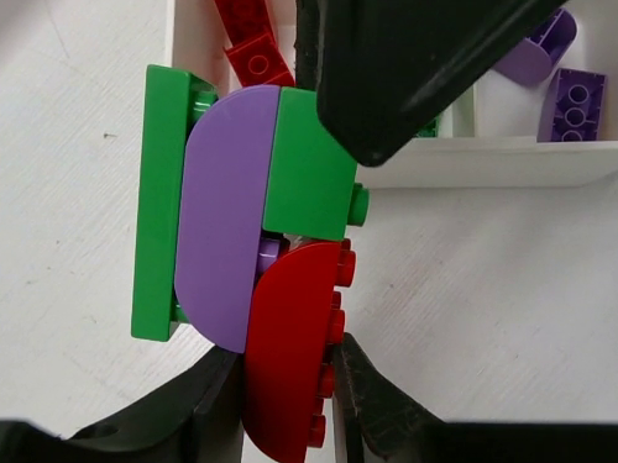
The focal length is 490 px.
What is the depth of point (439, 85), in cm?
6.4
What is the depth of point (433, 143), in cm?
25.6
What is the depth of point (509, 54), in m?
0.321
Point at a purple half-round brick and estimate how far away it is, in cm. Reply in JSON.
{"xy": [228, 147], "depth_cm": 10.8}
